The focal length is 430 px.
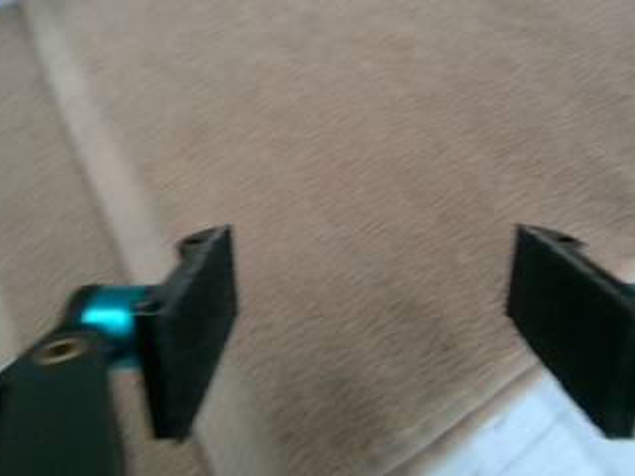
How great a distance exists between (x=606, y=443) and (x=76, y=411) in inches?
5.81

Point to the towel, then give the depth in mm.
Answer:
(383,127), 201 mm

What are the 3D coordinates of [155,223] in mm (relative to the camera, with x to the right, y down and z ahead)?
(-68, -6, 184)

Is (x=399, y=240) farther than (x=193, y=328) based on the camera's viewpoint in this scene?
Yes

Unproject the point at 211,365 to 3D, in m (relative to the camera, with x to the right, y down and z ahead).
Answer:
(-0.021, 0.025, 0.086)

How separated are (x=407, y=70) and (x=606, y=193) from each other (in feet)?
0.358

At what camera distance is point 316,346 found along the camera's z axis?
0.149 m

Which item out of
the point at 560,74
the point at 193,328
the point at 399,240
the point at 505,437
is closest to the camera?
the point at 193,328

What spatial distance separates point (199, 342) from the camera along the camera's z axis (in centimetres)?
8.1

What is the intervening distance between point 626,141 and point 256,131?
0.167 m

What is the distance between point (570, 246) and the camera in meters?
0.086

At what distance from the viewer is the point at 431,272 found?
0.534 ft

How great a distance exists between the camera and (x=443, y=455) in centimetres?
13.2

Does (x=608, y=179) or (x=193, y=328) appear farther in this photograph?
(x=608, y=179)

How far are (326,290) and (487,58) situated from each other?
15.2cm

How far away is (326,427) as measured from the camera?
0.136 metres

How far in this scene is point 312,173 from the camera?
191 mm

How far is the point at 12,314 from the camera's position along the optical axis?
168mm
